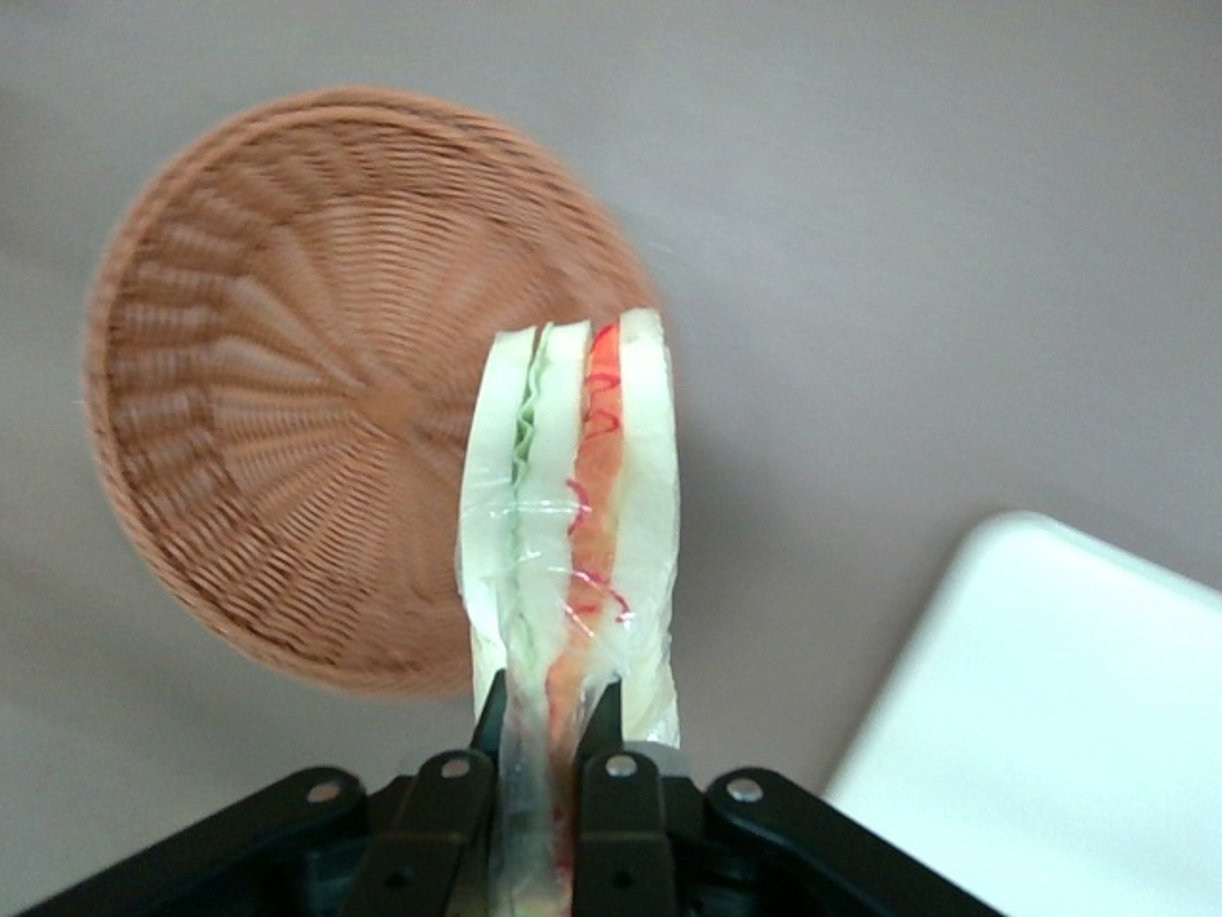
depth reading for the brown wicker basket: 395 mm
